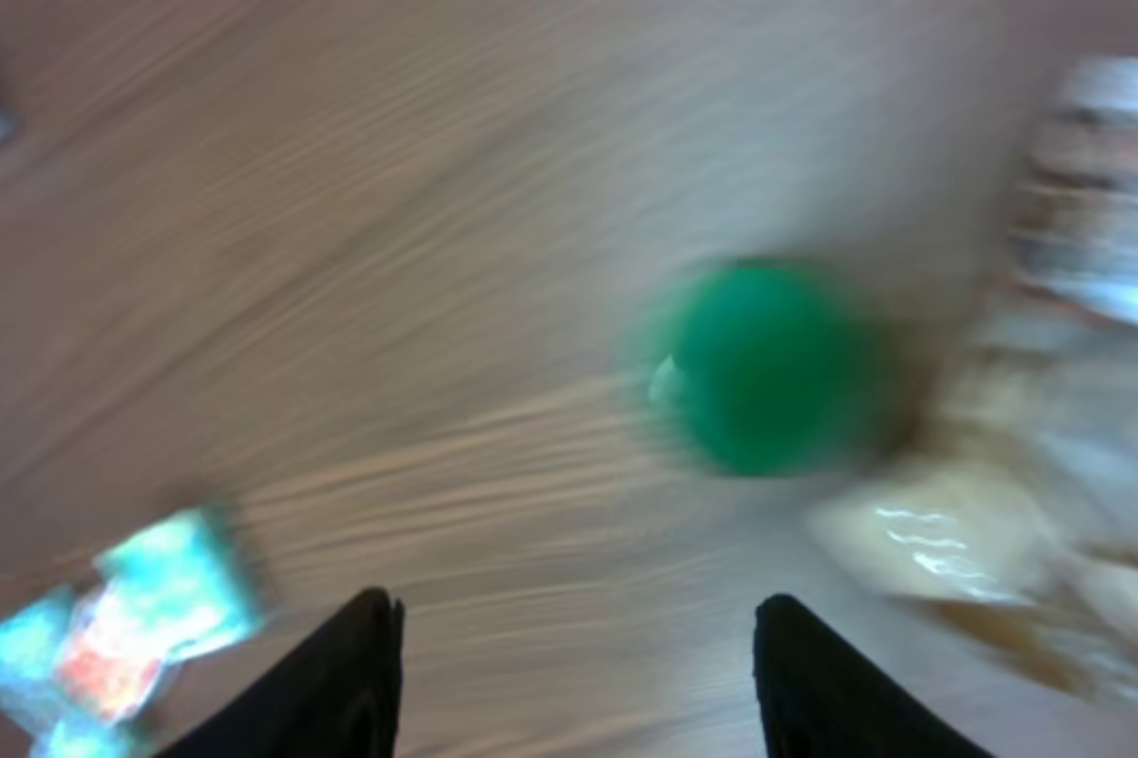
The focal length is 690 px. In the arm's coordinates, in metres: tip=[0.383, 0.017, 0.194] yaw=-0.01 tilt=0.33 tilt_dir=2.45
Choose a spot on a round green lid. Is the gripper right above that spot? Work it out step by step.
Round green lid: at (763, 371)
Going straight down, the gripper lands at: (700, 406)
Offset right in the image ≈ 0.018 m
Offset up in the image ≈ 0.012 m
Image right, in the arm's axes = (cos(yaw), sin(yaw)) = (cos(-0.01), sin(-0.01)) = (1.000, -0.010)
Image up, in the arm's axes = (-sin(yaw), cos(yaw)) = (0.010, 1.000)
Move = offset right × image right + offset up × image up = 0.018 × (1.000, -0.010) + 0.012 × (0.010, 1.000) = (0.018, 0.012) m
New position = tip + move = (0.383, 0.017) + (0.018, 0.012) = (0.401, 0.029) m
Distance to move = √(0.018² + 0.012²) = 0.022 m
Lined up (within 0.02 m)? 0.022 ≥ 0.02, so no
